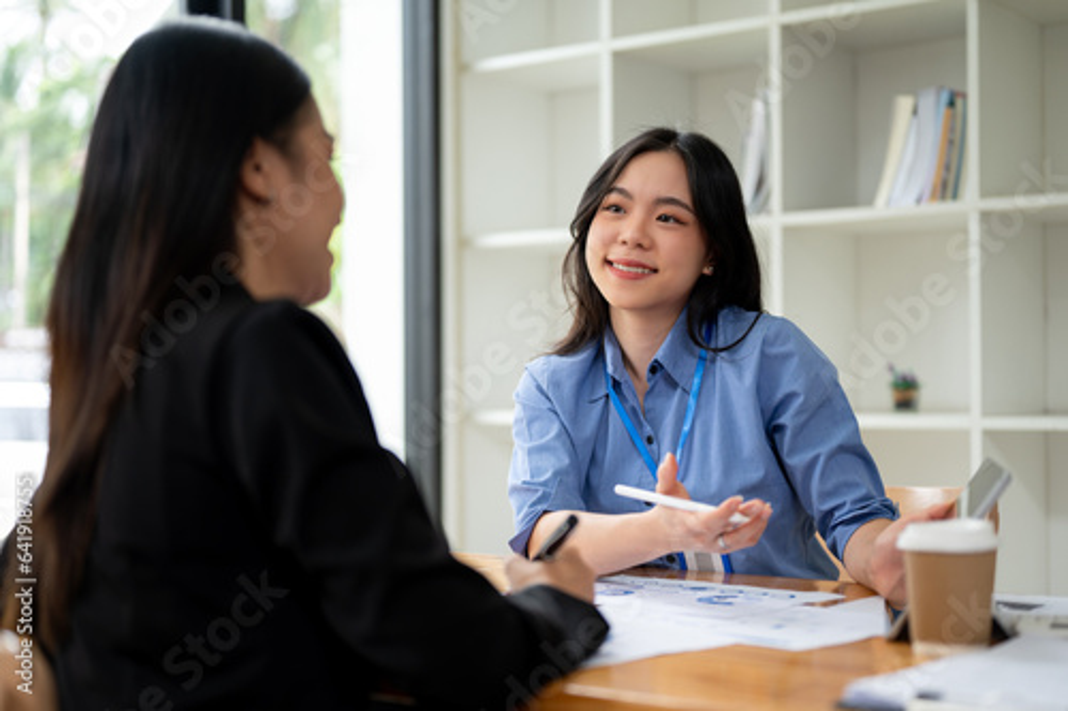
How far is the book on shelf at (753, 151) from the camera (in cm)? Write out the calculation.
Edges: (758, 90), (756, 214)
Physical size: about 31.9 cm
Size in pixels = sqrt((758 - 756)^2 + (214 - 90)^2) = 124 px
Focal length: about 1190 px
Distance from the camera = focal length * physical size / size in pixels = 1190 * 31.9 / 124 = 306.1 cm
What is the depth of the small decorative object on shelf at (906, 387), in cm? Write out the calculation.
Edges: (890, 362), (897, 410)
Physical size: about 12.5 cm
Size in pixels = sqrt((897 - 890)^2 + (410 - 362)^2) = 49 px
Distance from the camera = focal length * physical size / size in pixels = 1190 * 12.5 / 49 = 303.6 cm
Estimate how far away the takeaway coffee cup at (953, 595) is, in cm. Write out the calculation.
Edges: (946, 519), (946, 653)
Physical size: about 13.4 cm
Size in pixels = 653 - 519 = 134 px
Distance from the camera = focal length * physical size / size in pixels = 1190 * 13.4 / 134 = 119.0 cm
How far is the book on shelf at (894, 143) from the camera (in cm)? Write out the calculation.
Edges: (906, 93), (883, 207)
Physical size: about 28.2 cm
Size in pixels = sqrt((906 - 883)^2 + (207 - 93)^2) = 116 px
Distance from the camera = focal length * physical size / size in pixels = 1190 * 28.2 / 116 = 289.3 cm
